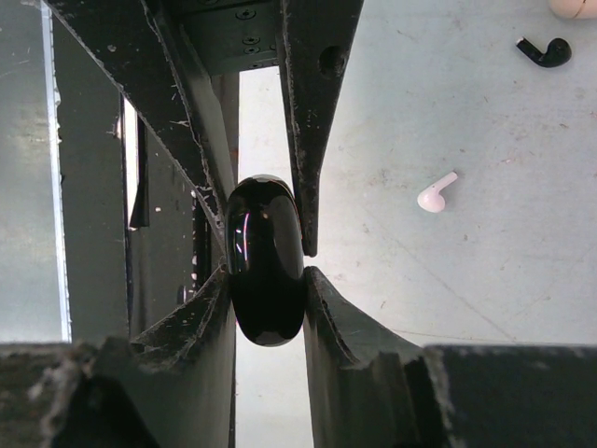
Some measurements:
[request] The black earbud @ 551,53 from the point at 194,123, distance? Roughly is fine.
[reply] roughly 10 inches
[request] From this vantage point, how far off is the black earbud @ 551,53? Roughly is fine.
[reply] roughly 10 inches
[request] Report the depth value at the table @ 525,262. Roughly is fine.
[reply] roughly 11 inches
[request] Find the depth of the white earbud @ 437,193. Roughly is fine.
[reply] roughly 11 inches
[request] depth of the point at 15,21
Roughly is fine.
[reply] roughly 12 inches
